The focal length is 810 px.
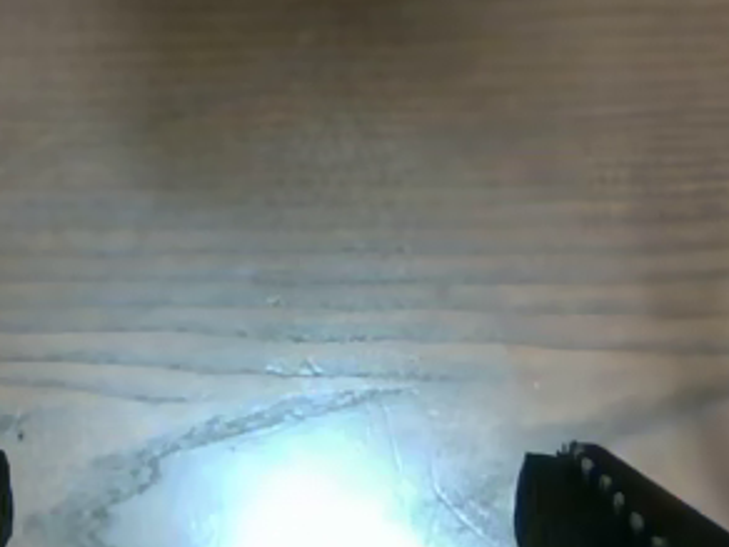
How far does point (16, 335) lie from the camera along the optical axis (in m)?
0.22

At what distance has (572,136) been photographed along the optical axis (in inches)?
9.02

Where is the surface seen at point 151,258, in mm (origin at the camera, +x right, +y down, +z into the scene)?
(-59, -4, 219)

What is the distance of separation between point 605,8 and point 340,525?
16.2 centimetres

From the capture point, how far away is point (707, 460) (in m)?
0.25

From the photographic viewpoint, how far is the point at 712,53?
0.23 metres

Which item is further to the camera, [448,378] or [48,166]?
[448,378]

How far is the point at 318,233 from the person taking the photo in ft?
0.73

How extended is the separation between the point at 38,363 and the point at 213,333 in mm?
50

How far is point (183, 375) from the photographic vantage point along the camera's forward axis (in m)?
0.23

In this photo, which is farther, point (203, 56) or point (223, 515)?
point (223, 515)

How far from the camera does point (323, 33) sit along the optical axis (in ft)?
0.71

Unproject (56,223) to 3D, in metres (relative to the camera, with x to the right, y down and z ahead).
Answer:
(-0.085, -0.013, 0.214)

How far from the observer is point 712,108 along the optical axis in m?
0.23

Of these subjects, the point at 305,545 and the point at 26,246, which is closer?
the point at 26,246

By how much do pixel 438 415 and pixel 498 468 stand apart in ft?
0.08

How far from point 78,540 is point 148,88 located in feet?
0.42

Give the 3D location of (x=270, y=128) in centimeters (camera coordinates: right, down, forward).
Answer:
(-2.6, -3.9, 21.8)

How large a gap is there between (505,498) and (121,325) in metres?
0.12

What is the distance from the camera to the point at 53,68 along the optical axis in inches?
8.18

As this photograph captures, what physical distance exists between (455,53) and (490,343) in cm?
8.1
